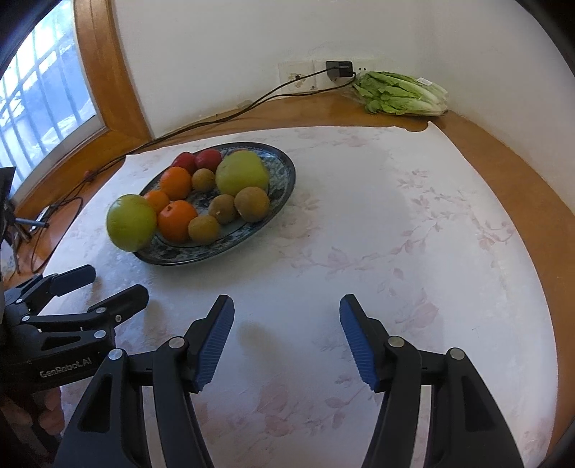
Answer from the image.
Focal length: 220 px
How far from the camera would you say the green fruit at pixel (242,173) is?
A) 6.5 in
B) 4.4 in
A) 6.5 in
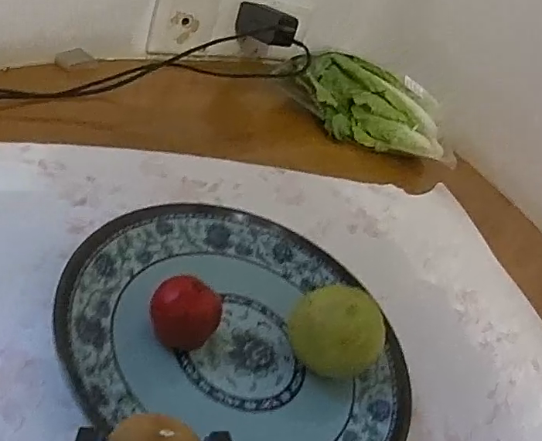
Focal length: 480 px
How far from the camera would you say the spot at (93,407) is?
A) 11.4 in
B) 3.1 in
C) 5.9 in
C) 5.9 in
